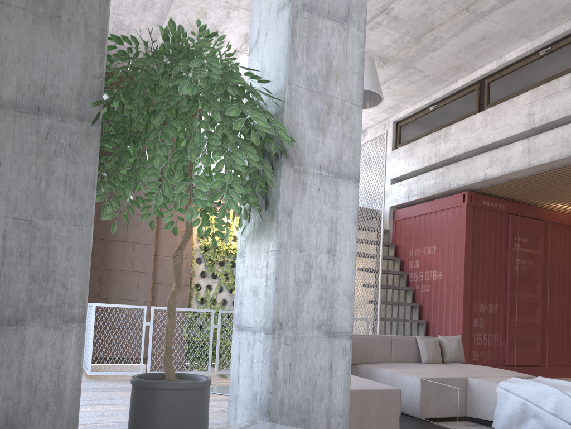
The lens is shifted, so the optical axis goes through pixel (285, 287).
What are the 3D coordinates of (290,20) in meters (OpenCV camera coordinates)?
(0.02, -1.18, 2.16)

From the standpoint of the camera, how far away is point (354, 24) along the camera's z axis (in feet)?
7.57

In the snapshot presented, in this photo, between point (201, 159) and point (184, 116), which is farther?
point (184, 116)

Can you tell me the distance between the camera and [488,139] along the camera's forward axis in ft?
25.1

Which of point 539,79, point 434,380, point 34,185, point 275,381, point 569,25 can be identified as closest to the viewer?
point 34,185

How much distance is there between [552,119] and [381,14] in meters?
2.74

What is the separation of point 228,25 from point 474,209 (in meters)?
4.83

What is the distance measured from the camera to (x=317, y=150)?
2.19m

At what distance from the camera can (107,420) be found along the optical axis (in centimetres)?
417

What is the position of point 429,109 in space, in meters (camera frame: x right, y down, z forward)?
(2.65, -3.30, 9.03)

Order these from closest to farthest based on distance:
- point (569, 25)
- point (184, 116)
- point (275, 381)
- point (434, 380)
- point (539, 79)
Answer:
point (275, 381) → point (184, 116) → point (434, 380) → point (569, 25) → point (539, 79)

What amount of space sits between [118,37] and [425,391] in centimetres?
398

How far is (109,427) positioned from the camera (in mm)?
3918

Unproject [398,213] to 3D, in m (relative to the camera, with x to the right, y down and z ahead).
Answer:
(2.23, -1.47, 9.64)

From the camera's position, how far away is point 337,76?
2.25 metres

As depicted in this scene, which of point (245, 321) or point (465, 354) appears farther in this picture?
point (465, 354)

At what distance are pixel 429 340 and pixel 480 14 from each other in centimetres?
441

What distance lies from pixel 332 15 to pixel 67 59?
120cm

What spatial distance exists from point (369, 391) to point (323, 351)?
1.83 metres

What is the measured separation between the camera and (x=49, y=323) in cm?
169

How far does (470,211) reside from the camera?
8.13 meters

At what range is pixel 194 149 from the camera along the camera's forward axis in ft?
5.86

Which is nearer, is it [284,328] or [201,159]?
[201,159]
